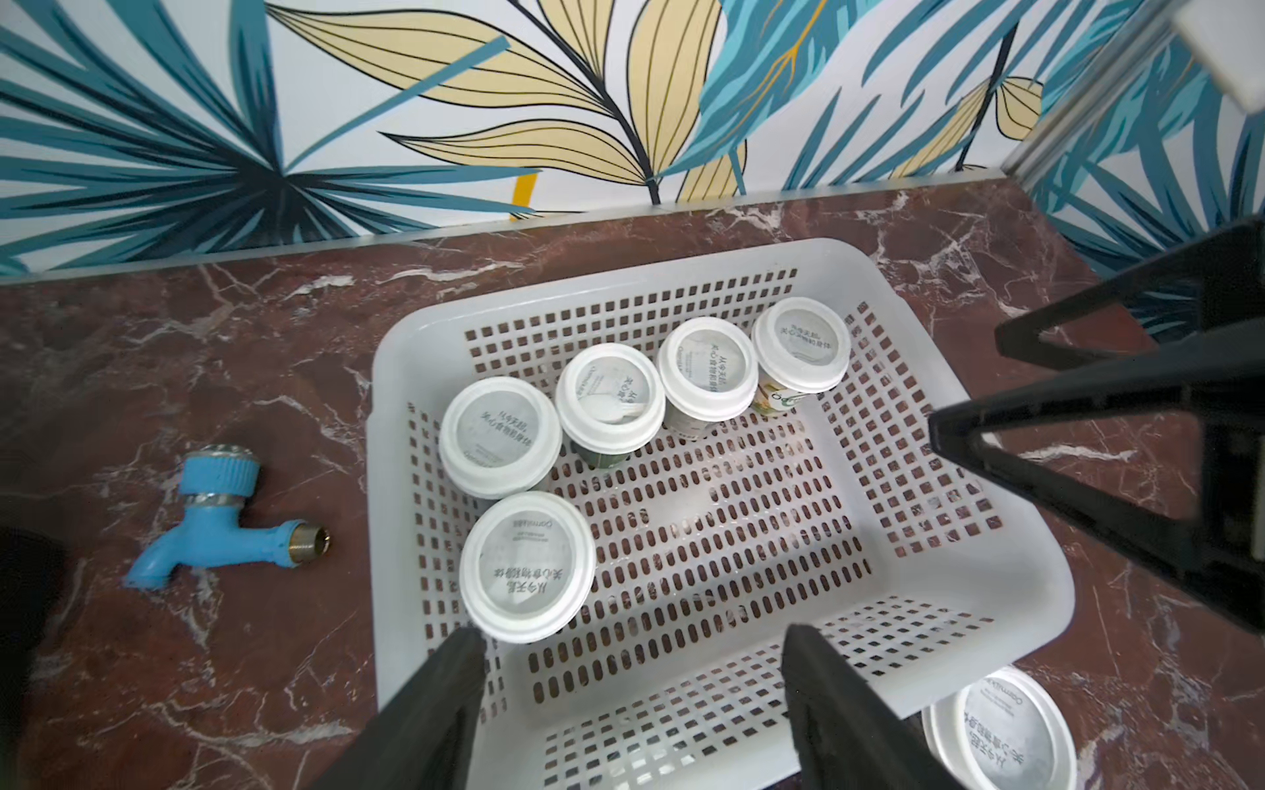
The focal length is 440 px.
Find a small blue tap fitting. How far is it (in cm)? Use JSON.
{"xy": [208, 541], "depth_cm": 27.8}
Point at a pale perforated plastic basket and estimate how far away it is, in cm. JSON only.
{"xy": [797, 519], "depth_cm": 34.4}
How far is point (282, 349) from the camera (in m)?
0.367
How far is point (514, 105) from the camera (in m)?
0.389
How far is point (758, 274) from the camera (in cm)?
33.2
